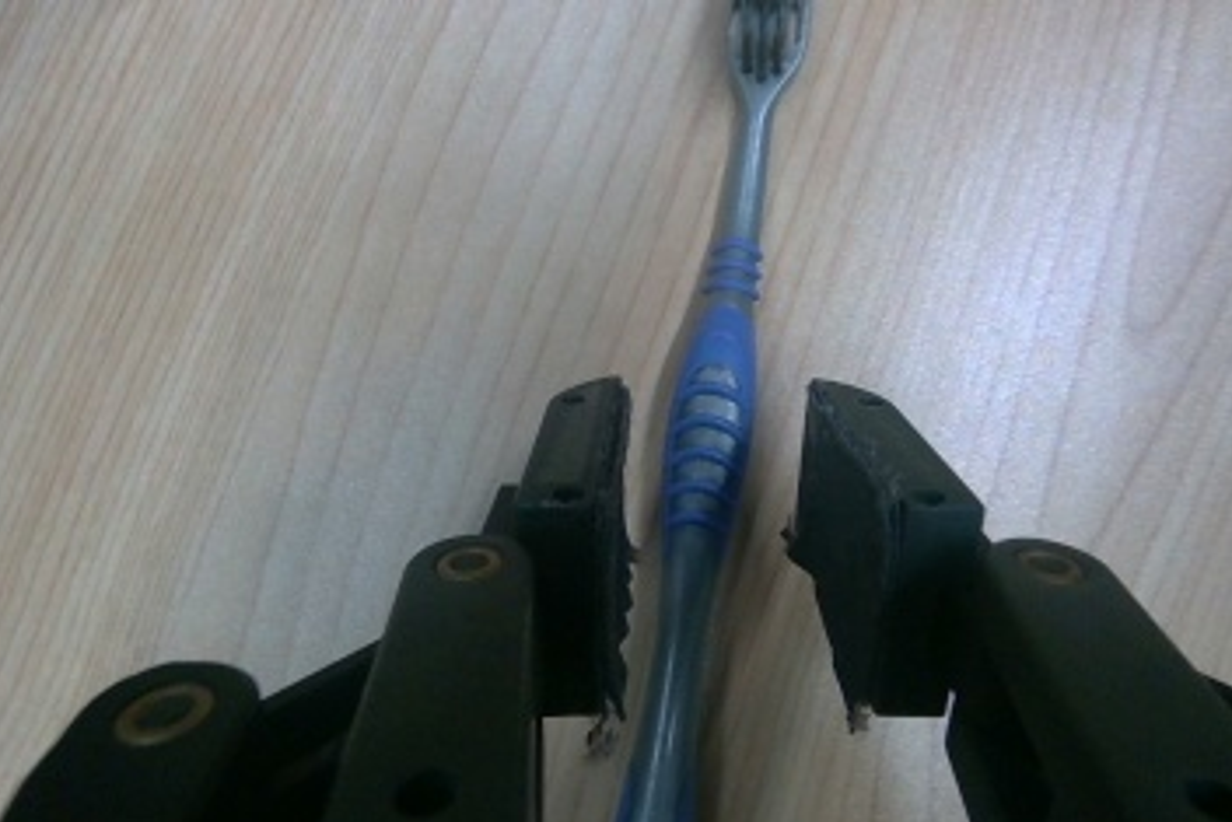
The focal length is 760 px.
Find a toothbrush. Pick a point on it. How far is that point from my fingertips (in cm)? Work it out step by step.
Where the fingertips would meet: at (711, 433), depth ≈ 11.2 cm
Toothbrush: at (726, 351), depth ≈ 11.5 cm
Ahead = object depth − fingertip depth = 11.5 − 11.2 = 0.3 cm
Right of the fingertips ≈ 0.2 cm
Down from the fingertips ≈ -1.2 cm
Distance = √(ahead² + right² + down²) = √(0.3² + 0.2² + (-1.2)²) = 1.3 cm
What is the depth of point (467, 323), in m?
0.128
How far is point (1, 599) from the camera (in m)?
0.130
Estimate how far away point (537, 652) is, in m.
0.067
